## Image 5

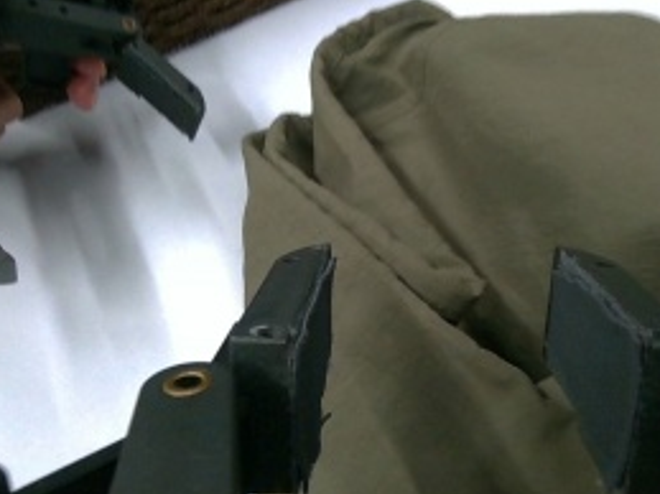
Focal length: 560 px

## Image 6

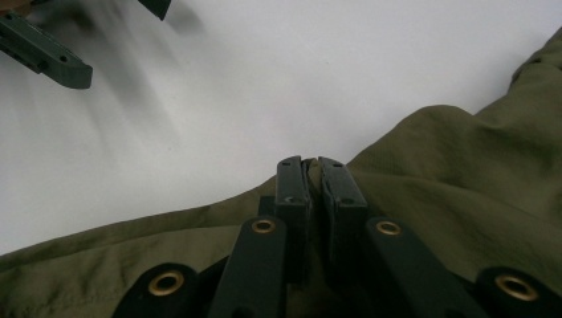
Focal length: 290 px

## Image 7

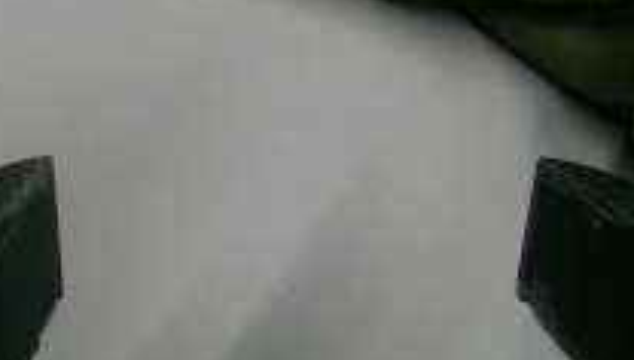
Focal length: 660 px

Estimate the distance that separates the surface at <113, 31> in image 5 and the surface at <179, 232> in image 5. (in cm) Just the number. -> 8.6
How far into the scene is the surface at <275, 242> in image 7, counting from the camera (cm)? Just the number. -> 16.0
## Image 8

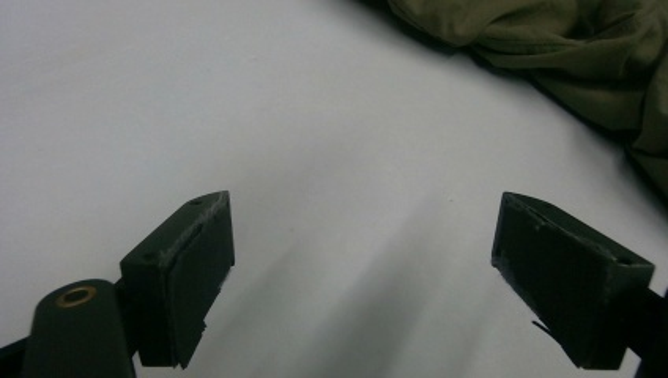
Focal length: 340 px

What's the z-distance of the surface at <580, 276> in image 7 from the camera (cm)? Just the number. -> 8.6
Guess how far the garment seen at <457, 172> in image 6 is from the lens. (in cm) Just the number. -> 12.3
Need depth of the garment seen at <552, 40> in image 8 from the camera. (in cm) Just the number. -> 18.9
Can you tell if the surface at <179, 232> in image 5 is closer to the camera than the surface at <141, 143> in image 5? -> yes
